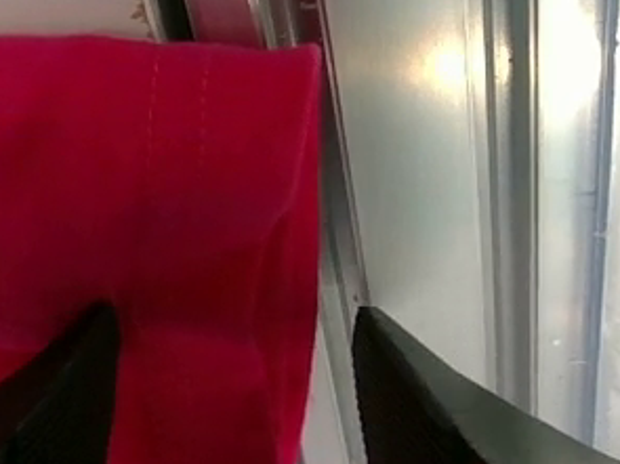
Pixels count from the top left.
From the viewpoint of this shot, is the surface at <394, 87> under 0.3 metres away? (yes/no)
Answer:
yes
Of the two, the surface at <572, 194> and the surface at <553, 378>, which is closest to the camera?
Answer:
surface at <572, 194>
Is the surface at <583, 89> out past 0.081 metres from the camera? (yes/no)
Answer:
yes
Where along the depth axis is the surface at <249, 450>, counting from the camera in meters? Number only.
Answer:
0.148
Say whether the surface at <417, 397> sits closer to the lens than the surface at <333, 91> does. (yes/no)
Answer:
yes
